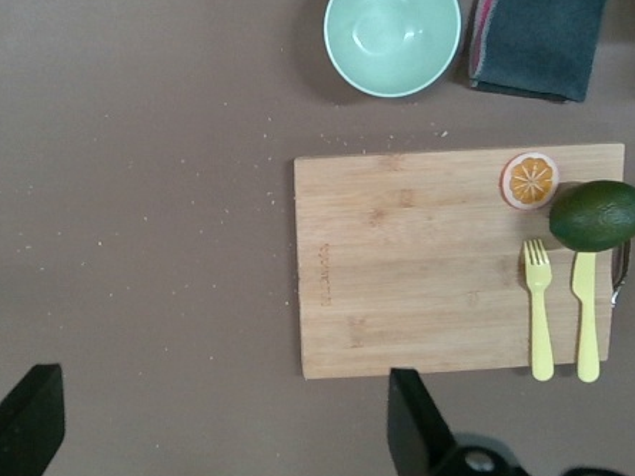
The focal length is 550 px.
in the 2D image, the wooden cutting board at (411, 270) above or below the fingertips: above
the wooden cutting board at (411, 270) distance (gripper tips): 43.3 cm
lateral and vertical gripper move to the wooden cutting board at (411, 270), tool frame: right 16.2 cm, down 7.8 cm
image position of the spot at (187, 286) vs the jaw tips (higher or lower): higher
